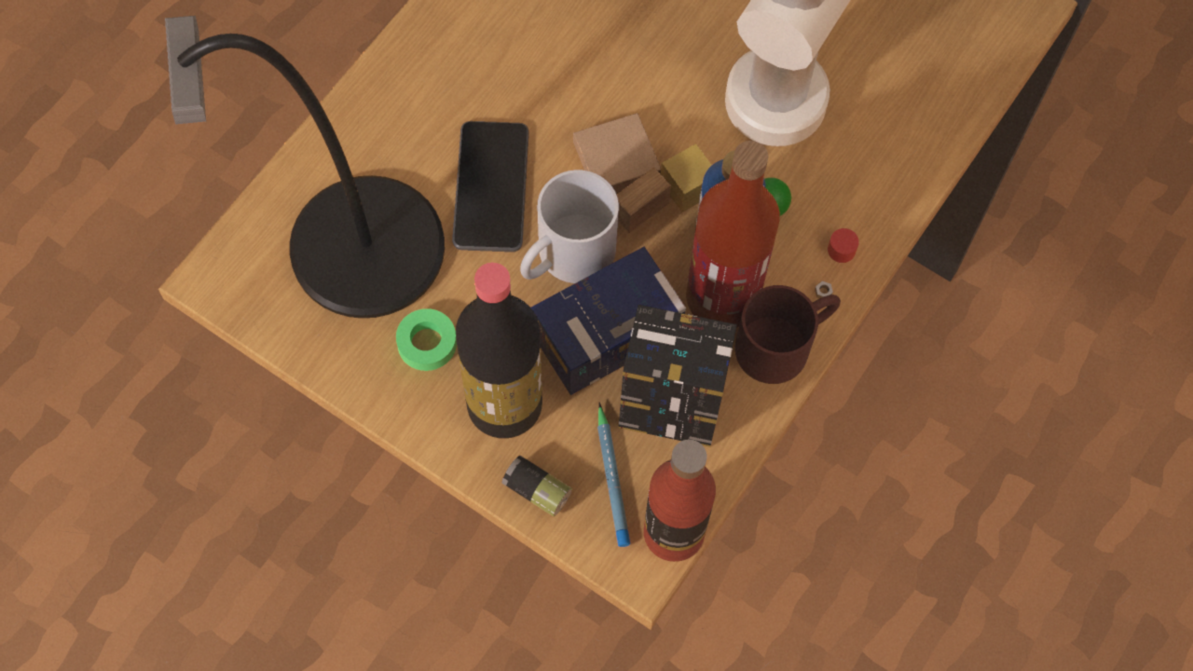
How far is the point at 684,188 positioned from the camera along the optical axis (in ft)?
5.85

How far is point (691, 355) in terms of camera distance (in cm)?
158.9

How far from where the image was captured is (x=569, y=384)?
171.3 centimetres

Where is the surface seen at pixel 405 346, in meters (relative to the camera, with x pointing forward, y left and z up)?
(1.738, 0.191, -0.011)

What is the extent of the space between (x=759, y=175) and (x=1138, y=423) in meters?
1.24

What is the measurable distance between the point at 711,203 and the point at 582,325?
0.19 m

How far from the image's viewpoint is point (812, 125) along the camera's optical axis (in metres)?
1.83

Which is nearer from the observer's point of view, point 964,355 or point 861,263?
point 861,263

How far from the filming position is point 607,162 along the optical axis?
181.8cm

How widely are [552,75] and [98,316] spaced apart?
1008 millimetres

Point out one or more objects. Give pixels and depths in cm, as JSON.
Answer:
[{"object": "mug", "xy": [779, 332], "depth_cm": 176.6}, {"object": "marker", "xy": [612, 480], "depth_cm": 169.4}]

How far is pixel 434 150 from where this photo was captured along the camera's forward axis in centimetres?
184.5

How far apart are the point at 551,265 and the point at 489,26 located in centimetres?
31.0

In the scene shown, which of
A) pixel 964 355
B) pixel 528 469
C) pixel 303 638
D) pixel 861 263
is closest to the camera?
pixel 528 469

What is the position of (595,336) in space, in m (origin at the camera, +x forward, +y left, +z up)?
(1.691, 0.001, -0.001)

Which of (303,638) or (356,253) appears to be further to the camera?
(303,638)

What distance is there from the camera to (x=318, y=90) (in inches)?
107.22

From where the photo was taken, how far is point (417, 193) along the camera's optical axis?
5.924 feet
